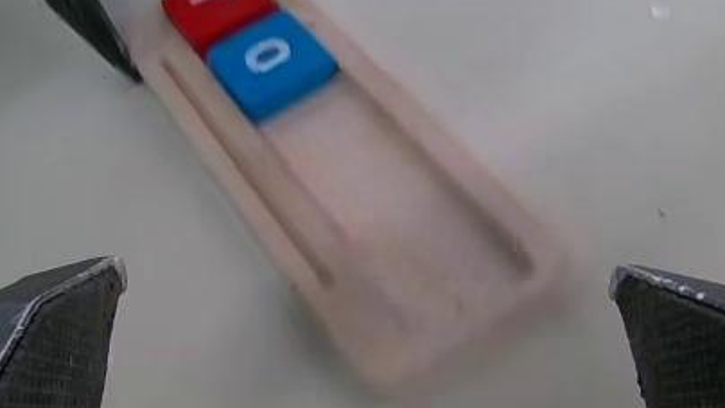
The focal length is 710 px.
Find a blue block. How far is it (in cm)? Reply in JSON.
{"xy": [273, 62], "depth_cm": 21.7}
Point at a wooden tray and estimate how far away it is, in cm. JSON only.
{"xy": [413, 256], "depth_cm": 17.5}
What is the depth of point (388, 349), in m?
0.163
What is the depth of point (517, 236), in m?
0.171
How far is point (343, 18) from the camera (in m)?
0.225
